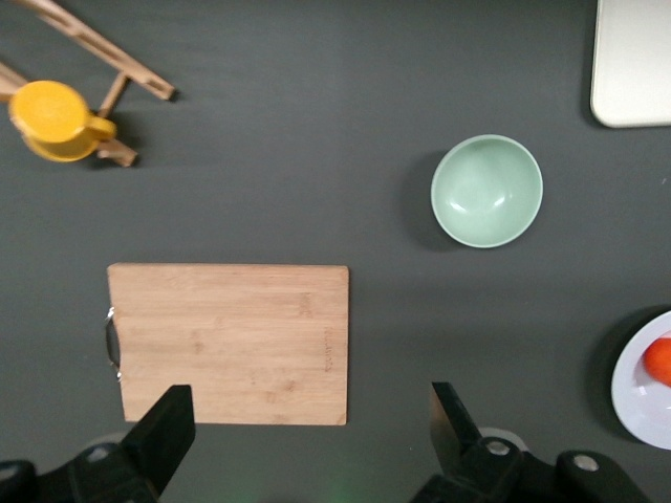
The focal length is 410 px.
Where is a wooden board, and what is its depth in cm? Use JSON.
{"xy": [250, 334], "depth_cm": 57.2}
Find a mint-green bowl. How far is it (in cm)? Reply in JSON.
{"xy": [488, 180], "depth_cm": 52.8}
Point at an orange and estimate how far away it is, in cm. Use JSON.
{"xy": [651, 362], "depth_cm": 55.9}
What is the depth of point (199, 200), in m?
0.55
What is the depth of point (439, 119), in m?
0.53
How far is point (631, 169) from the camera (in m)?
0.54
